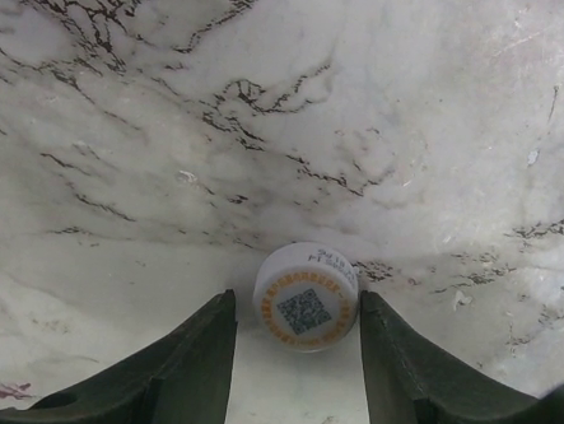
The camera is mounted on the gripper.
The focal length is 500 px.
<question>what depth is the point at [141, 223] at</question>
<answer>146 millimetres.</answer>
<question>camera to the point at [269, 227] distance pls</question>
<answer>Approximately 143 millimetres.</answer>
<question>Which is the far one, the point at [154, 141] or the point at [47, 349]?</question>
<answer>The point at [47, 349], by depth.</answer>
